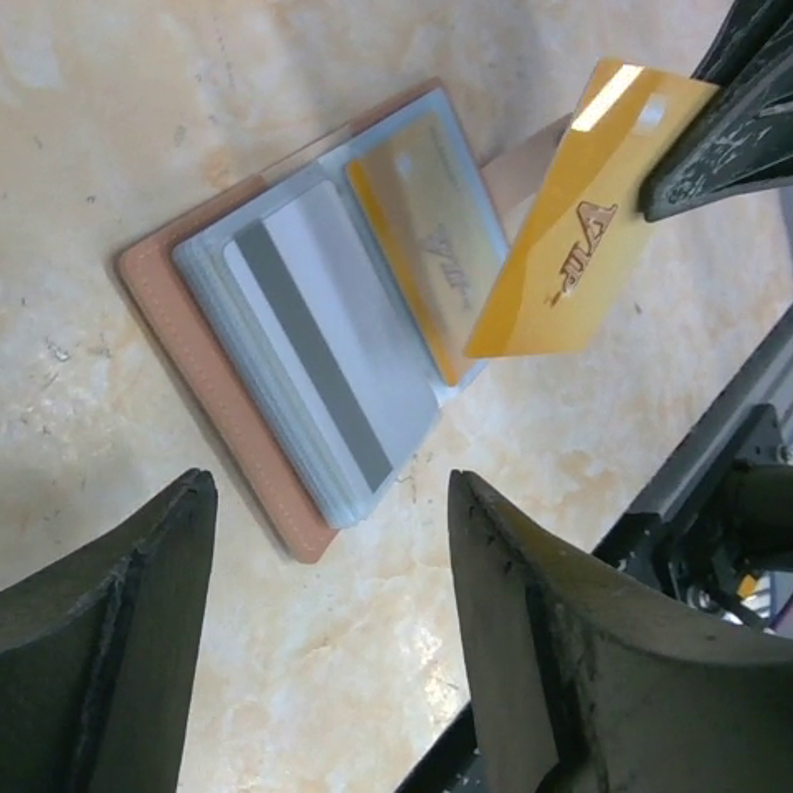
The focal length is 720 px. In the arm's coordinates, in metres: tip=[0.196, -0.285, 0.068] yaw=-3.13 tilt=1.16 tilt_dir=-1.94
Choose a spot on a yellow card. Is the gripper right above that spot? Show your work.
Yellow card: at (584, 235)
Going straight down, the gripper lands at: (189, 492)
Offset right in the picture ~ 0.081 m
Offset up in the picture ~ 0.072 m
Picture right, in the arm's axes = (cos(yaw), sin(yaw)) = (cos(-3.13), sin(-3.13)) = (-1.000, -0.012)
Picture up, in the arm's axes = (-sin(yaw), cos(yaw)) = (0.012, -1.000)
Move = offset right * picture right + offset up * picture up = 0.081 * (-1.000, -0.012) + 0.072 * (0.012, -1.000) = (-0.080, -0.073) m
New position = tip + move = (0.196, -0.285) + (-0.080, -0.073) = (0.116, -0.358) m
Length of the move = sqrt((-0.080)**2 + (-0.073)**2) = 0.108 m
Lined up (within 0.02 m)? 0.108 >= 0.02, so no
